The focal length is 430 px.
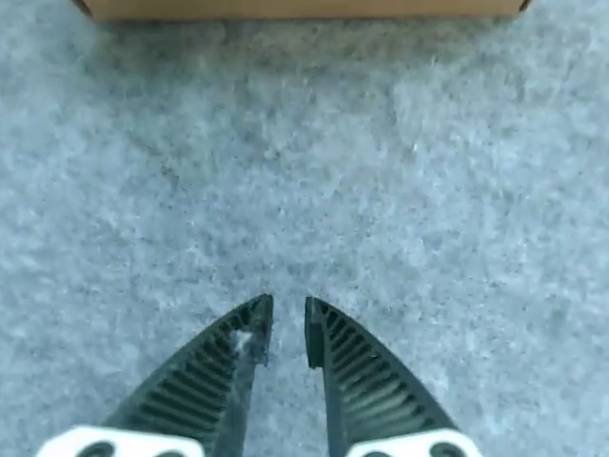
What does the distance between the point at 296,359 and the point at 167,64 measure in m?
0.11

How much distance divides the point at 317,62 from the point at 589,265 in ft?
0.36

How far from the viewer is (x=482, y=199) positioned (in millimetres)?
140

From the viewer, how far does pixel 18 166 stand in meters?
0.14

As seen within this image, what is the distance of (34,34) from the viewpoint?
0.499 feet

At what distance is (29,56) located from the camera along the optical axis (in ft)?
0.49

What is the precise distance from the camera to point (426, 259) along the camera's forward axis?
0.14 metres

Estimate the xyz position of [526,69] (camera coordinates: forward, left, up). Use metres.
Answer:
(0.145, -0.071, 0.054)

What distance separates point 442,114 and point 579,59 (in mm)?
51

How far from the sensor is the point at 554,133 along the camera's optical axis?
0.14 m

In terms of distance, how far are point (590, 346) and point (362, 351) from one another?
0.08 metres

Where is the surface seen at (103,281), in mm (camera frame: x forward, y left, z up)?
(139, 69, -17)

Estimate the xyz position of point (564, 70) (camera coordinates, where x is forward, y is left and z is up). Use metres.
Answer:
(0.145, -0.084, 0.053)

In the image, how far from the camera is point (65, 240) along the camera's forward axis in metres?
0.14

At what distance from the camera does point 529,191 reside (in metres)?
0.14

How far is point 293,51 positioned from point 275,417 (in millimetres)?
120

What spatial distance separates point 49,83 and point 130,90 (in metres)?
0.03

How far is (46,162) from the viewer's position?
5.73 inches
